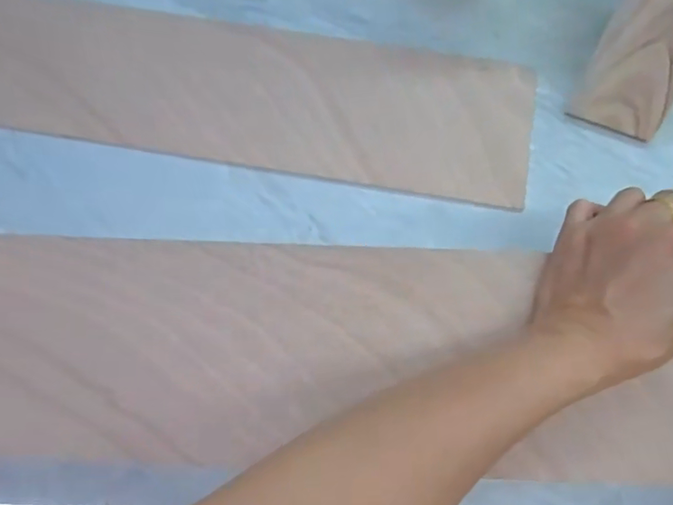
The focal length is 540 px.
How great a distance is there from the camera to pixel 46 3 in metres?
0.510

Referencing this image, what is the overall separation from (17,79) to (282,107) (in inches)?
9.39

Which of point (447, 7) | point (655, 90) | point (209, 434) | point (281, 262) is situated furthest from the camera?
point (447, 7)

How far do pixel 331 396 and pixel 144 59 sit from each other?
357 mm

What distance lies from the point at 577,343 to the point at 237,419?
0.651 ft

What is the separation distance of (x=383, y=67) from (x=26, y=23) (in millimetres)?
329

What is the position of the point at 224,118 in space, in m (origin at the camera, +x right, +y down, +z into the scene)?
(-0.099, -0.118, 0.481)

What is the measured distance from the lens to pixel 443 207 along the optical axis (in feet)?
1.465

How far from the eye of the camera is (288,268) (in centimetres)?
34.9

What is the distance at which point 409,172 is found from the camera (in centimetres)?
45.6

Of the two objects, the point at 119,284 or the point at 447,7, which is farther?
the point at 447,7

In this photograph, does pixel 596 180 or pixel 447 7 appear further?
pixel 447 7

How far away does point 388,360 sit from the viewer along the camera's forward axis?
32.6 cm

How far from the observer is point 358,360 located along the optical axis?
0.326 metres

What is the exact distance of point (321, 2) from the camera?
20.16 inches

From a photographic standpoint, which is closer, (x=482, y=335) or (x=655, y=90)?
(x=482, y=335)

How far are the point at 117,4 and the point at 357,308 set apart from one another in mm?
380

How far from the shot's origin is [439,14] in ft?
1.643

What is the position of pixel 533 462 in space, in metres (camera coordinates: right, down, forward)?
(0.117, 0.124, 0.310)

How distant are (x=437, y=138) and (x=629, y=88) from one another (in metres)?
0.162

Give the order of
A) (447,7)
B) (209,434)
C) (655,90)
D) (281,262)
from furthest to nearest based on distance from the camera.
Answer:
(447,7) → (655,90) → (281,262) → (209,434)

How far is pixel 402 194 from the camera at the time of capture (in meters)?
0.451

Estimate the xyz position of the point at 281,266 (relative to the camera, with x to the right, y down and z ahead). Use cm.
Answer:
(-3.6, 1.0, 35.0)
